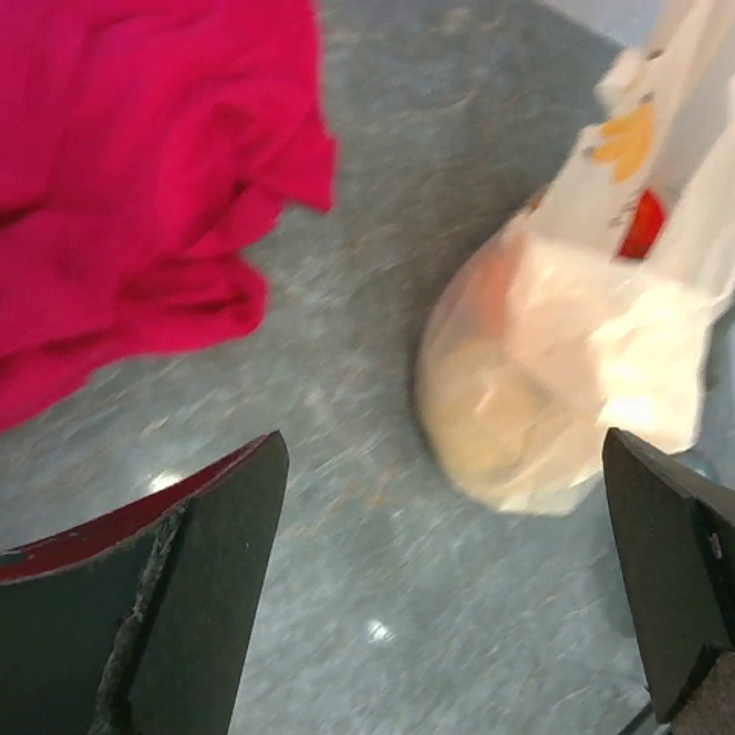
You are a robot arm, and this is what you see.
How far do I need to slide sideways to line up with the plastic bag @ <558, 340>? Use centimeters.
right 4.2 centimeters
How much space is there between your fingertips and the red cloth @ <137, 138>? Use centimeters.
roughly 23.1 centimeters
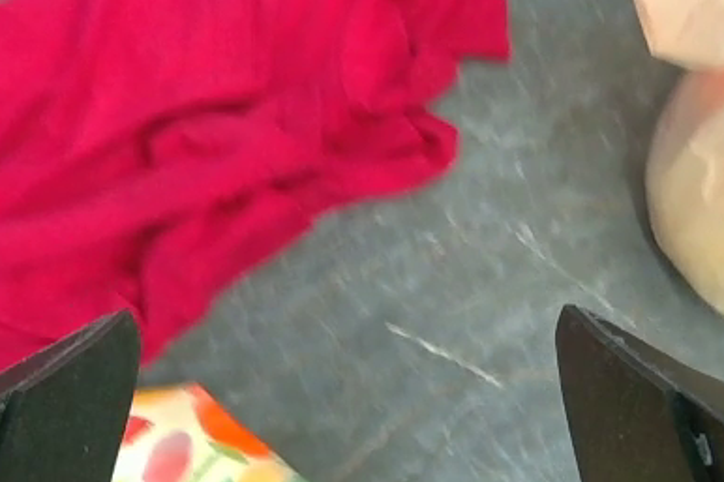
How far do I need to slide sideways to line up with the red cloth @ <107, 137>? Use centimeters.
left 12.4 centimeters
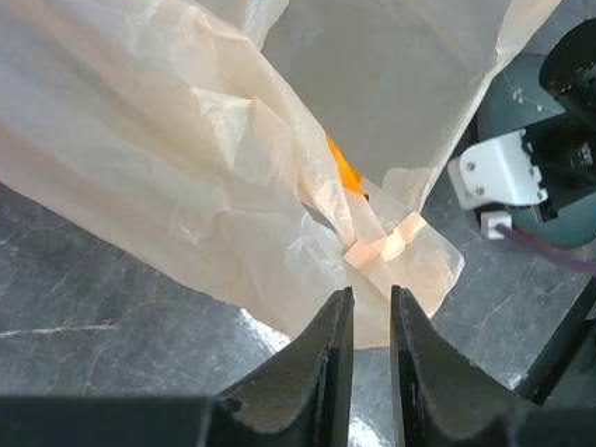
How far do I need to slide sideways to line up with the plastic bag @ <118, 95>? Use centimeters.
left 11.6 centimeters
